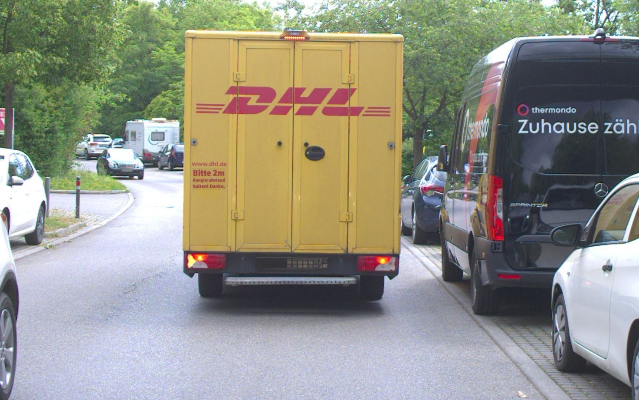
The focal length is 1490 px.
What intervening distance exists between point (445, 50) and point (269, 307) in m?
21.4

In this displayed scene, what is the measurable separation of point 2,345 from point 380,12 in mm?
29341

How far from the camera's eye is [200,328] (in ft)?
43.4

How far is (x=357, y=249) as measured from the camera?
13.8 metres

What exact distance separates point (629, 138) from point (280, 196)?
10.7 feet

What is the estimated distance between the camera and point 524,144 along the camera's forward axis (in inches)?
509

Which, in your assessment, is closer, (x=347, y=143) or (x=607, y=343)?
(x=607, y=343)

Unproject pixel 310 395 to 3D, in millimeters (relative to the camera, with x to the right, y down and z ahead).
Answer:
(-57, 1256, 9647)

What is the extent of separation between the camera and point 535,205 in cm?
1290

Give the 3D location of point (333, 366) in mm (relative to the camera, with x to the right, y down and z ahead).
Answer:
(102, 1227, 11074)

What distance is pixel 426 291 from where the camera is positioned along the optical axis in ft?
56.1

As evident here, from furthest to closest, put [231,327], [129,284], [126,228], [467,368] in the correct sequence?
[126,228], [129,284], [231,327], [467,368]

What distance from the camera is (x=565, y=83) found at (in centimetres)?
1286

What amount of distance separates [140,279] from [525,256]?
6495 millimetres

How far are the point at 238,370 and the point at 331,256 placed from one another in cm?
328

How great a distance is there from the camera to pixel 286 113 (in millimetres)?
13768

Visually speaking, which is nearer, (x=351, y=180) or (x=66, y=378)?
(x=66, y=378)

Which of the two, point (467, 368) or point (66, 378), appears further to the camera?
point (467, 368)

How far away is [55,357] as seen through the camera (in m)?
11.3

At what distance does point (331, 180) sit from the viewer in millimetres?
13834

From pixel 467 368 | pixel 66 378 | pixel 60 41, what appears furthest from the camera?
pixel 60 41

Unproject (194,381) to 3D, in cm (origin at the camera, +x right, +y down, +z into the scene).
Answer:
(-85, 122, 1015)

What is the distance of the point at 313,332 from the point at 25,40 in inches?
556
